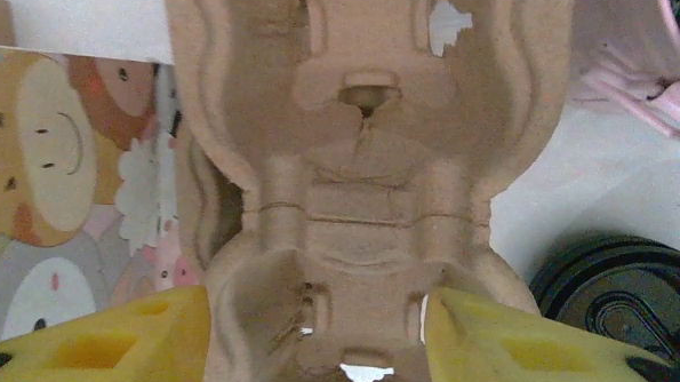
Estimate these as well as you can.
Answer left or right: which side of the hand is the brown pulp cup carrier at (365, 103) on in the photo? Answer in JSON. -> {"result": "right"}
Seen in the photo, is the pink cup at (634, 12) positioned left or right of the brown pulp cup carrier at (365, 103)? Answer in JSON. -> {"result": "right"}
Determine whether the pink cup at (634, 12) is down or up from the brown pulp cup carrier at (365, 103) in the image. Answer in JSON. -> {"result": "up"}
